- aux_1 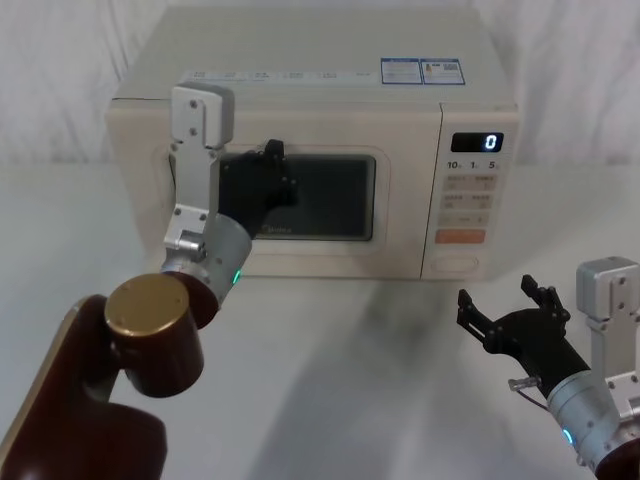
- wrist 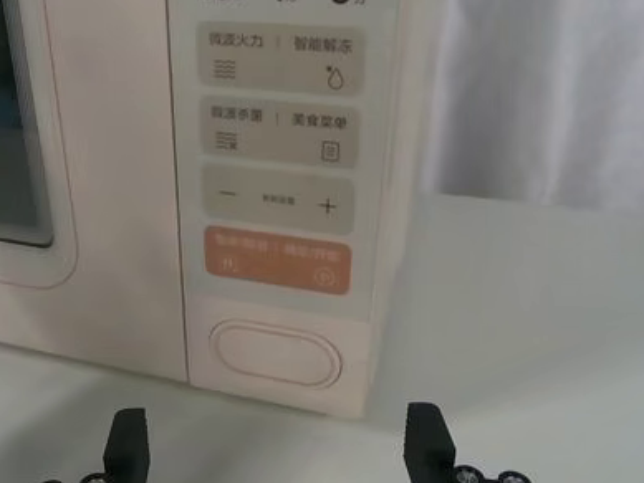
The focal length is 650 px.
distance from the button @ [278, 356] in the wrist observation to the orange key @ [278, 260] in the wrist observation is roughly 47 millimetres
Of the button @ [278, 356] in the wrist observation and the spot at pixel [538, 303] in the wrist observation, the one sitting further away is the spot at pixel [538, 303] in the wrist observation.
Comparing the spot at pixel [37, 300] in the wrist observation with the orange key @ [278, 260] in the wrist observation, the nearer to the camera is the orange key @ [278, 260] in the wrist observation.
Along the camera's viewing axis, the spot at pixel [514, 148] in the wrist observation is 583 millimetres out.
